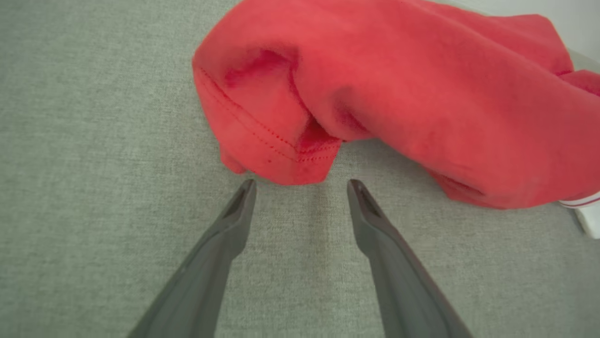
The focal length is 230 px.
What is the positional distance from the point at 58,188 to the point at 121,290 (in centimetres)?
5.4

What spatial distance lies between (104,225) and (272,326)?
0.087 m

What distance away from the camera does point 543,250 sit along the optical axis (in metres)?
0.154

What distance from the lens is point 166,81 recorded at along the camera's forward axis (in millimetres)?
128

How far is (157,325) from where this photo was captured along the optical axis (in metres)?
0.050

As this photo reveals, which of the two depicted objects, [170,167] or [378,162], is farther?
[378,162]

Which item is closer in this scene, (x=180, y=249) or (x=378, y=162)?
(x=180, y=249)

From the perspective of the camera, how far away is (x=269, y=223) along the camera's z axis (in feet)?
0.374

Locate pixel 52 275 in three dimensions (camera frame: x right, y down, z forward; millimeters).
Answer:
(-103, 47, 89)

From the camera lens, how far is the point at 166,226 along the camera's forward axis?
104 mm

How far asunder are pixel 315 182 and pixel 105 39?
0.150 metres

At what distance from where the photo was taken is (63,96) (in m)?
0.113

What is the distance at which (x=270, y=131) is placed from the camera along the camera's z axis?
89mm

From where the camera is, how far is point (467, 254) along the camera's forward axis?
0.137m

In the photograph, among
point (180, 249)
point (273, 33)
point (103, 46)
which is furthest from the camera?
point (103, 46)

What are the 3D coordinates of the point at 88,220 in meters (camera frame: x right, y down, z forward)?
(-0.093, 0.026, 0.098)

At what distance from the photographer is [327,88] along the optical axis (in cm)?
8.0

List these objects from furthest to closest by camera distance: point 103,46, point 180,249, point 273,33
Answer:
point 103,46
point 180,249
point 273,33

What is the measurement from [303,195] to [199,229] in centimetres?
5.3

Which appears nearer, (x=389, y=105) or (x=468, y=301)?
(x=389, y=105)

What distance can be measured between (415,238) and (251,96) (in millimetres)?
117

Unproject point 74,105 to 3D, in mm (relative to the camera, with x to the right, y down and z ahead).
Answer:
(-115, -29, 113)

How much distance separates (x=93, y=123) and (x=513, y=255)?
0.855 ft
